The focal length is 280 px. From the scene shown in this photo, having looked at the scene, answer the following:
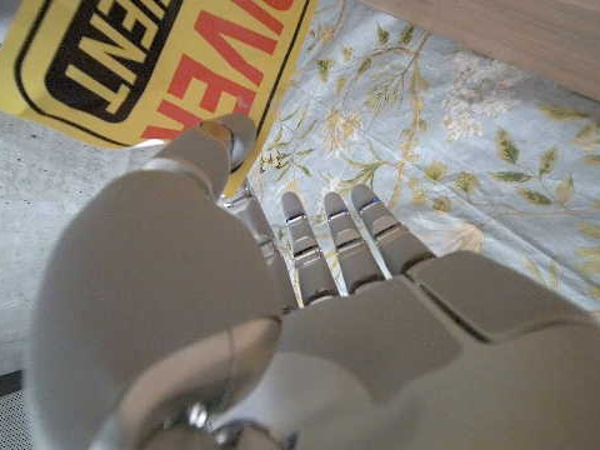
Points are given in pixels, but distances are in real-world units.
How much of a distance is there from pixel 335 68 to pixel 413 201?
1.034 ft

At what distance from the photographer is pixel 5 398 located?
0.990 m

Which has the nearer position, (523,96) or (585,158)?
(585,158)

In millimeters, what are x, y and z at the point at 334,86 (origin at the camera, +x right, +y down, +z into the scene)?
(71, -268, 600)

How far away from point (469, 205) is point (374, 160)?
0.581 ft

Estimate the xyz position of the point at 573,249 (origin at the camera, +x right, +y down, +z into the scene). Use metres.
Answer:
(0.320, 0.027, 0.343)

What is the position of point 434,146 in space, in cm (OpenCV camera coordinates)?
(21.5, -11.5, 46.3)

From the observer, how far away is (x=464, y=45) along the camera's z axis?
438mm

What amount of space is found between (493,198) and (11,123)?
1004 mm

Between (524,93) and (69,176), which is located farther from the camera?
(69,176)

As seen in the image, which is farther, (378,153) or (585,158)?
(378,153)

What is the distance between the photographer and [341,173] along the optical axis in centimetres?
58.3

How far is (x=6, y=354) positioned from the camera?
99.2cm

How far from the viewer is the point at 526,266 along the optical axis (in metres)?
0.365

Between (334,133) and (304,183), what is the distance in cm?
12.2

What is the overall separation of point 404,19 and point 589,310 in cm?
46.2

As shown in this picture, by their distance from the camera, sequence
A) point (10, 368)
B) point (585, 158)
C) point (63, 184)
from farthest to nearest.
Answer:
point (10, 368) → point (63, 184) → point (585, 158)

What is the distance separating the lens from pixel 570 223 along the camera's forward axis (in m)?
0.350

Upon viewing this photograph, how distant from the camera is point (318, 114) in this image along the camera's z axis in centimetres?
62.8

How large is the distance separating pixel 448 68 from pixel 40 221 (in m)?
1.095

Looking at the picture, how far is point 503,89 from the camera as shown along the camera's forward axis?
0.405 meters

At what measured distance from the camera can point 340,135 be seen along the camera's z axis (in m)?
0.585

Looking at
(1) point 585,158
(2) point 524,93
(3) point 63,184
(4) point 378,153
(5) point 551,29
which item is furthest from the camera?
(3) point 63,184
